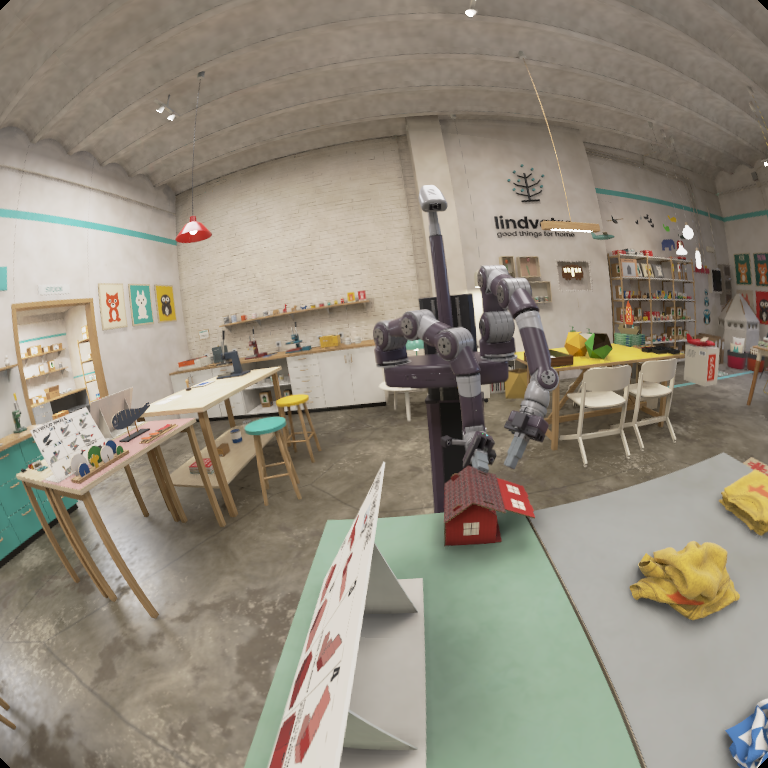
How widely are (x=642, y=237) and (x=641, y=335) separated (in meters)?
3.22

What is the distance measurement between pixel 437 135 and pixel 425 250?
6.109 feet

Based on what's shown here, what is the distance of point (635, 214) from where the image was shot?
4100 mm

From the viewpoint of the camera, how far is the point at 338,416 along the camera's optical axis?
4.31 m

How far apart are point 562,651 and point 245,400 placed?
4.92 meters

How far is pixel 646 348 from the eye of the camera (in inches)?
98.63

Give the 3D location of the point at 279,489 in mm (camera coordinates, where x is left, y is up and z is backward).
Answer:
(868, -876, -2491)

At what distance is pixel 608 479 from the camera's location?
1893mm

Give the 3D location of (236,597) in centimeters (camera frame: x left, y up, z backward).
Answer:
(77.8, -112.7, -132.2)

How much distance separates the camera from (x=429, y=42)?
6.687ft

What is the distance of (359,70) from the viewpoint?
2.55 metres

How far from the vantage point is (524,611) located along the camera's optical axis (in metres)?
0.41

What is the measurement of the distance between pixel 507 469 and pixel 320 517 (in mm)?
1463

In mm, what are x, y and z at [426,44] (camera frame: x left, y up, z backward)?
(-456, 3646, -2064)

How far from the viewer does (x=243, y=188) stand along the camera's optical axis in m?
4.45

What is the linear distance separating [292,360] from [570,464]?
11.915 ft

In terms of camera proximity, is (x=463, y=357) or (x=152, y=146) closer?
(x=463, y=357)

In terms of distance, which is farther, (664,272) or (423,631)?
(664,272)

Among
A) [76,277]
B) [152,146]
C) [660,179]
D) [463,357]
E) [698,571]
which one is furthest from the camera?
[660,179]

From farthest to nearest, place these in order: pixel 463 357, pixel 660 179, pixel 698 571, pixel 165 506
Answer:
pixel 660 179
pixel 165 506
pixel 463 357
pixel 698 571

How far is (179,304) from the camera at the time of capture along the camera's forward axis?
4.88m

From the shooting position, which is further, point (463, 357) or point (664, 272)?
point (664, 272)

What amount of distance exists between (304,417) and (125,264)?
3637 millimetres
